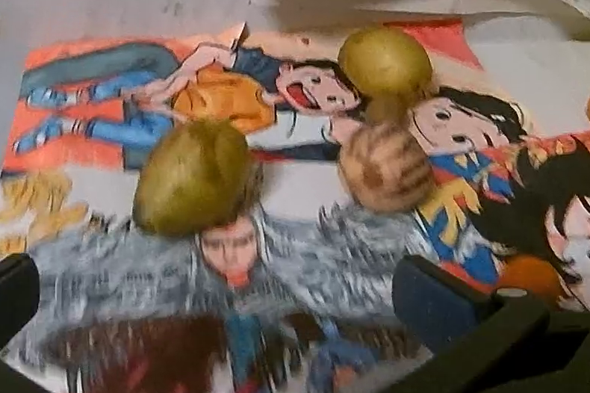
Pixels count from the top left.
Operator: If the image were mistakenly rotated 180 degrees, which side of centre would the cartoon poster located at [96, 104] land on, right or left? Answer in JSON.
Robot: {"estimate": "right"}
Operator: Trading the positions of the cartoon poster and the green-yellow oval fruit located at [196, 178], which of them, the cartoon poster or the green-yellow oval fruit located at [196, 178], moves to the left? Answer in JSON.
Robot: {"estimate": "the green-yellow oval fruit"}
